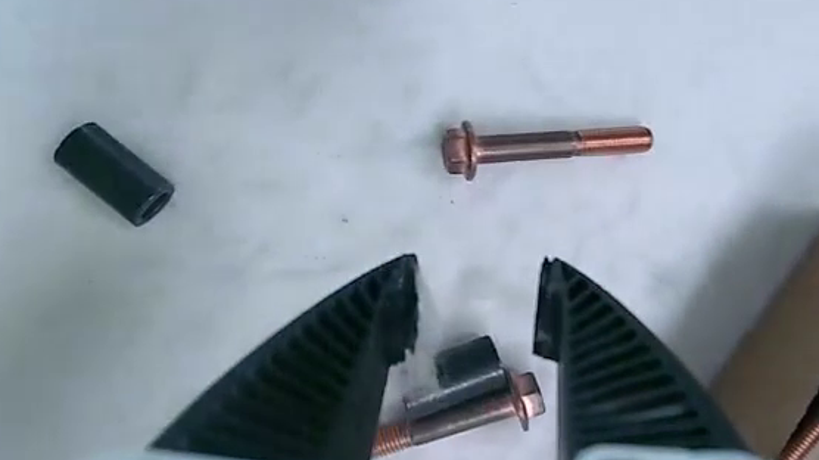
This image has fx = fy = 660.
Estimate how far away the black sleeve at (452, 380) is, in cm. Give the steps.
Real size ≈ 1.7 cm
Edge pixels: (442, 351), (460, 402)
Size in pixels = √((460 − 442)² + (402 − 351)²) = 54 px
Distance = focal length × real size ÷ size in pixels = 660 × 1.7 ÷ 54 = 20.8 cm
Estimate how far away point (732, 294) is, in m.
0.233
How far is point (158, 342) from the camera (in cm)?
21.9
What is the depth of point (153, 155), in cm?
22.1
